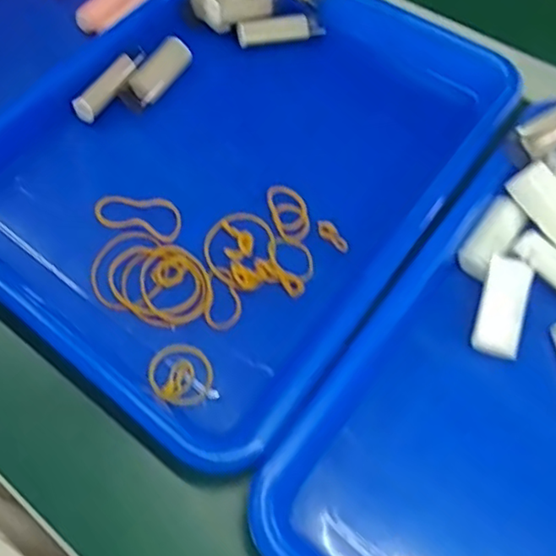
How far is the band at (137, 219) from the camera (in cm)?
36.5
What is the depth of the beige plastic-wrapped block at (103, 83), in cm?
40.9
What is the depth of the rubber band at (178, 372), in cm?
31.7
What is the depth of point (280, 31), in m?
0.430
